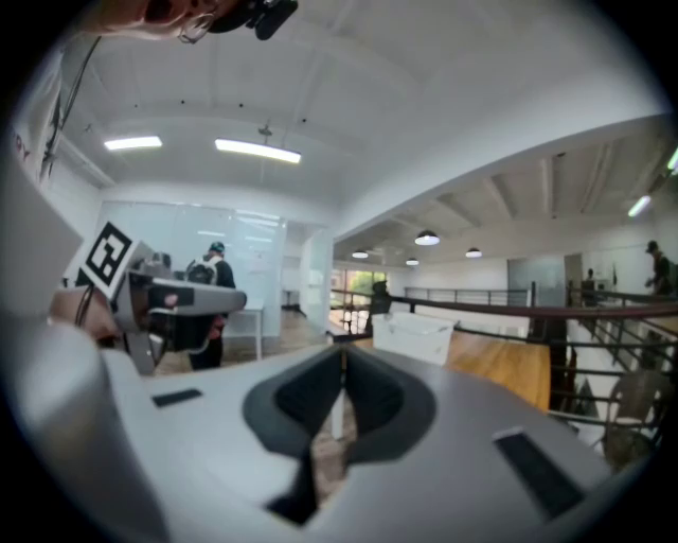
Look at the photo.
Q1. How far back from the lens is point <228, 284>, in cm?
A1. 153.7

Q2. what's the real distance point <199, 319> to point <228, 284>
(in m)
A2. 1.773

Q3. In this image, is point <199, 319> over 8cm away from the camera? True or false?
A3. True.

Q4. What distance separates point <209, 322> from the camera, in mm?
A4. 152

